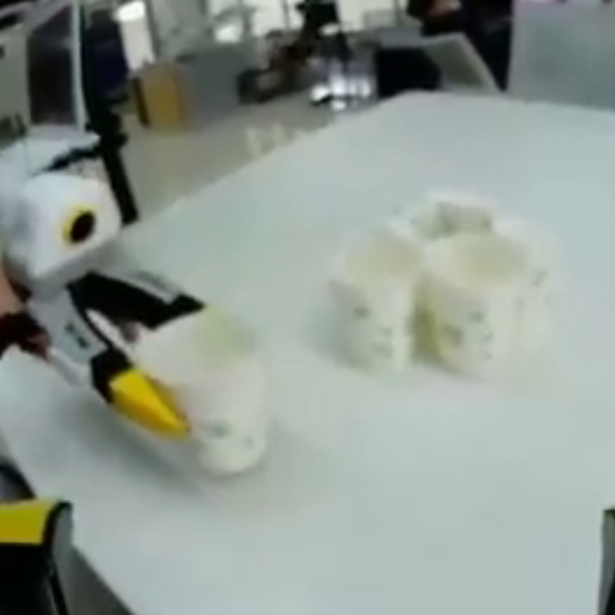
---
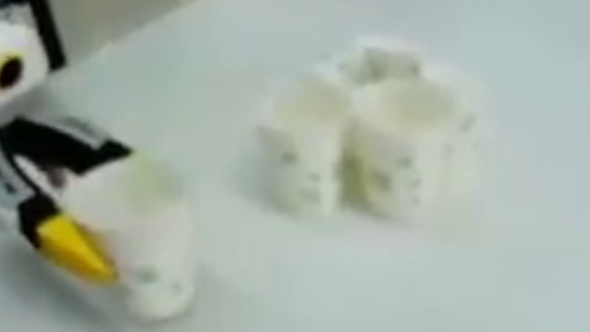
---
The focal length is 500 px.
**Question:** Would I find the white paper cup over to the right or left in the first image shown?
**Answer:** left

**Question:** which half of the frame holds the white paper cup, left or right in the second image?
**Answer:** left

